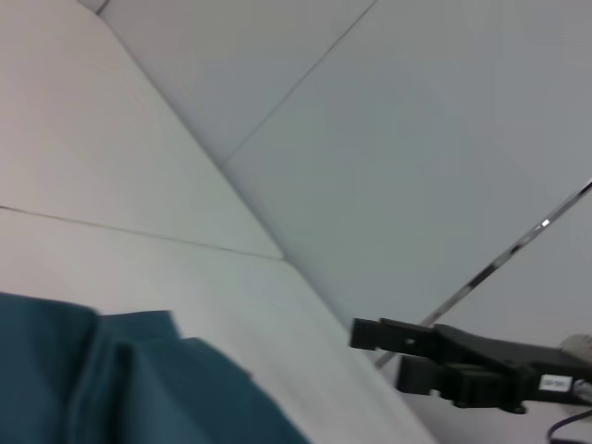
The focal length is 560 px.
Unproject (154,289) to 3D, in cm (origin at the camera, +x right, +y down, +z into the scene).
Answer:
(-11.2, 5.2, 46.6)

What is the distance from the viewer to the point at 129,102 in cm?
79.5

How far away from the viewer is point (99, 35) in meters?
0.93

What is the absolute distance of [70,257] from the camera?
0.41 metres

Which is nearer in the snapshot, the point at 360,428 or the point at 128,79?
the point at 360,428

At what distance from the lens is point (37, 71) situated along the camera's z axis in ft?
2.03

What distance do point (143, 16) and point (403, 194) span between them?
1.861ft

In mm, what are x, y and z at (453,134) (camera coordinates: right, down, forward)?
(217, -121, 752)

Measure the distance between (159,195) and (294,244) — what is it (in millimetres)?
265

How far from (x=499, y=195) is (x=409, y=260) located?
0.14 meters

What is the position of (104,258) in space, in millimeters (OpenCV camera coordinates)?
(-145, 26, 444)

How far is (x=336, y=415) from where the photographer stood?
0.55 metres

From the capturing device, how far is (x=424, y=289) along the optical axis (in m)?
0.75

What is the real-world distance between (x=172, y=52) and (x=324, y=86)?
0.29 metres

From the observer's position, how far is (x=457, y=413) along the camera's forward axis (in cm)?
72.1

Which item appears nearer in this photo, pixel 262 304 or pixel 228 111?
pixel 262 304

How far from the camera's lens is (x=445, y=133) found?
757mm

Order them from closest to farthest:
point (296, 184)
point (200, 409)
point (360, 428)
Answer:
point (200, 409) → point (360, 428) → point (296, 184)

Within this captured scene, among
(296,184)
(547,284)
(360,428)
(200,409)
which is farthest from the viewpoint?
(296,184)

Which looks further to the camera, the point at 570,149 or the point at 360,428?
the point at 570,149

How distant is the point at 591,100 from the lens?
2.257ft

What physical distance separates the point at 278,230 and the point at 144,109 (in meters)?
0.26

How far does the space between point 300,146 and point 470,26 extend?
11.15 inches
